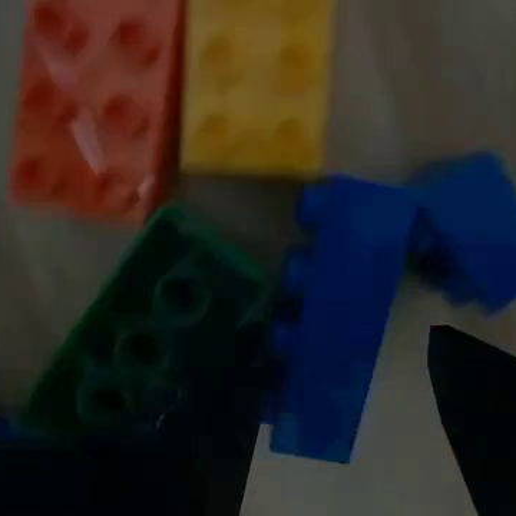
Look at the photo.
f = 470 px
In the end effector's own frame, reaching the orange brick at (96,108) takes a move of 58 mm left, 51 mm up and 12 mm forward.
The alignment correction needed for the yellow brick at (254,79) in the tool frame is 23 mm left and 57 mm up.
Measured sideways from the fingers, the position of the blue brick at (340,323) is 3 mm left.
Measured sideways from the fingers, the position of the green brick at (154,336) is 47 mm left.
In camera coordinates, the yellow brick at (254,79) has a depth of 105 mm.
